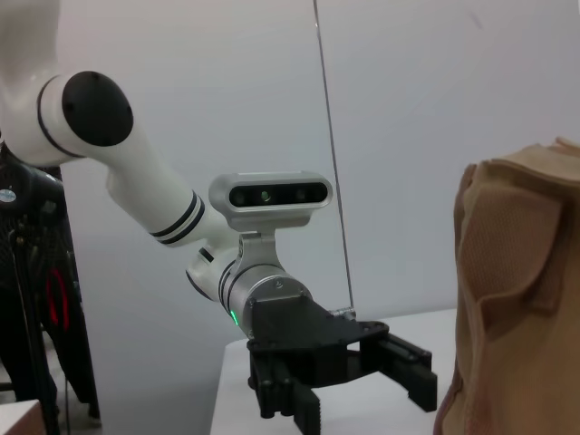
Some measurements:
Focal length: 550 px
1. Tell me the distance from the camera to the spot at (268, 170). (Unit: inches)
around 33.3 inches
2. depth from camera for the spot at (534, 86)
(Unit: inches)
around 34.0 inches
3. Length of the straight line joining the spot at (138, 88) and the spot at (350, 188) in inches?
around 13.9 inches
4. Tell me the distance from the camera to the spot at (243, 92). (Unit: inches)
around 32.9 inches
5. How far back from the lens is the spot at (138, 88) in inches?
around 32.4 inches
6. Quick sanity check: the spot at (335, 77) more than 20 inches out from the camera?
yes
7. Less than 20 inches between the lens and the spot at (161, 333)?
no
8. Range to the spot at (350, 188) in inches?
around 33.7 inches
